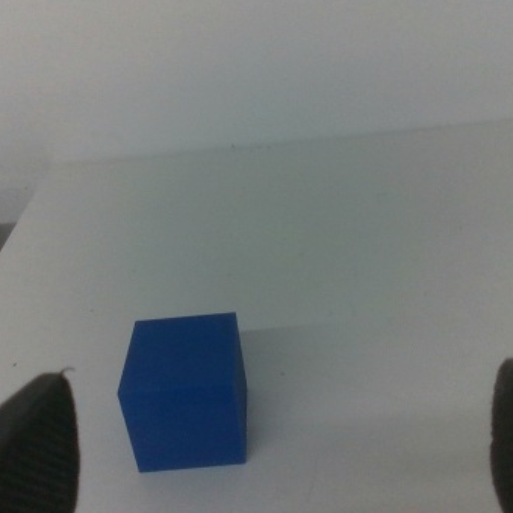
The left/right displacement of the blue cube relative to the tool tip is 4cm left.
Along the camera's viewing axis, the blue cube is 29cm out.
